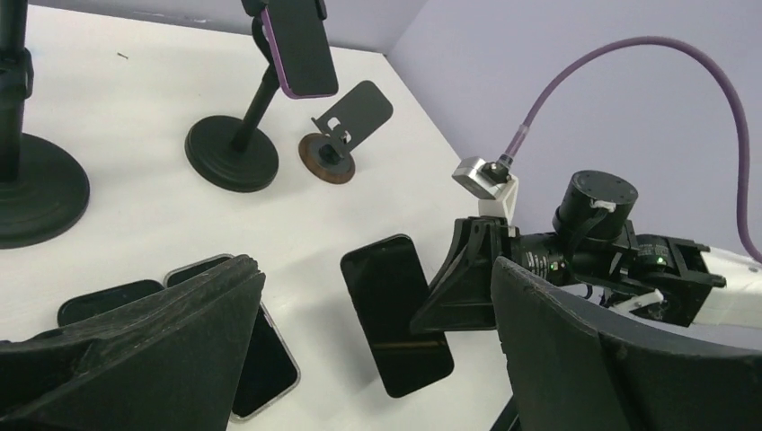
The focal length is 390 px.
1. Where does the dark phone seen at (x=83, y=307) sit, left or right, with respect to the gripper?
Left.
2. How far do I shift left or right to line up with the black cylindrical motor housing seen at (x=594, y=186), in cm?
Right: 18.8 centimeters.
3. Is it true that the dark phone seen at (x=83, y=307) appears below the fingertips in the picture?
Yes.
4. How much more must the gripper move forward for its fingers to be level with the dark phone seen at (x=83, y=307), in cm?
5.4 centimeters.
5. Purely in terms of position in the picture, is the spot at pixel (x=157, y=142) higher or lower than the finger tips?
Higher.
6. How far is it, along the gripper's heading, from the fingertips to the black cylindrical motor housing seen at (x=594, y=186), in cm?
16.1 centimeters.
